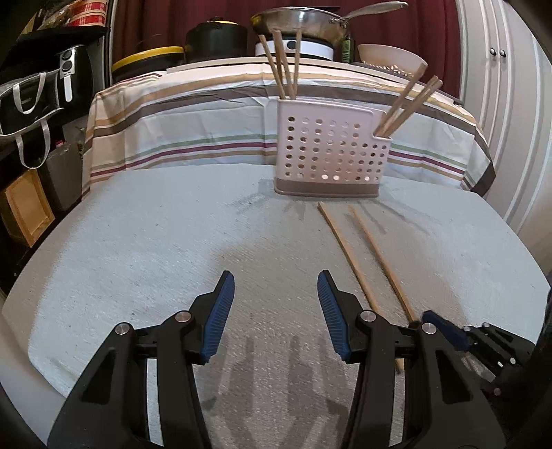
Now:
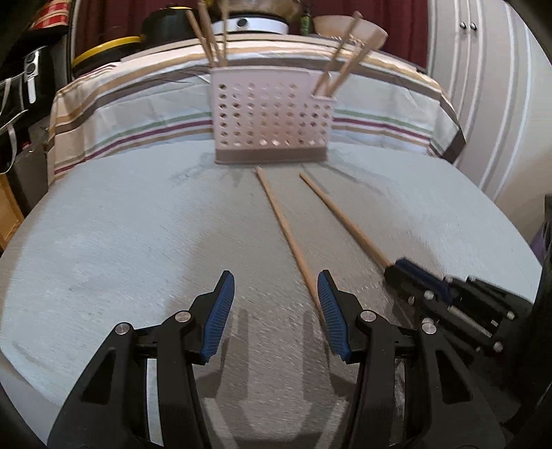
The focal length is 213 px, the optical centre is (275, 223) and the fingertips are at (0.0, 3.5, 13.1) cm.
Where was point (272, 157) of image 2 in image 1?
[330, 191]
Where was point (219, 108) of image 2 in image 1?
[286, 140]
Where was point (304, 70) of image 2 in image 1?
[366, 109]
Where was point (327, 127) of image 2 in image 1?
[382, 165]
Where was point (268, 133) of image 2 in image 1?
[330, 168]
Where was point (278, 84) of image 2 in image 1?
[343, 122]
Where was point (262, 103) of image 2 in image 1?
[328, 139]
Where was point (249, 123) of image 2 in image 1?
[313, 157]
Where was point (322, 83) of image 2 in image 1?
[382, 124]
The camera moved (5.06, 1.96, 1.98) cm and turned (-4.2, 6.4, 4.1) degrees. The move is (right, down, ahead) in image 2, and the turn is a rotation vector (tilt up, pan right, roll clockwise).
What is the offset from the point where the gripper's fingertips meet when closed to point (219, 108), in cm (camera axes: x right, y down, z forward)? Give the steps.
Same point in image 1: (286, 140)
Lens distortion: too large to triangulate
Estimated depth: about 25.2 cm
Right of the camera: about -7.6 cm
Down from the camera: about -15.6 cm
From the fingertips = (right, down, depth) - fingertips = (-7.6, -15.6, 25.2) - (0.0, 3.5, 13.1) = (-7.6, -19.1, 12.1) cm
Between the fingers? no
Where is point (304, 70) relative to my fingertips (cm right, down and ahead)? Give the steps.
Same point in image 1: (366, 109)
Lens distortion: too large to triangulate
Estimated depth: about 22.7 cm
Right of the camera: about 3.8 cm
Down from the camera: about -20.1 cm
From the fingertips = (right, down, depth) - fingertips = (3.8, -20.1, 22.7) - (0.0, 3.5, 13.1) = (3.8, -23.6, 9.6) cm
Between the fingers? no
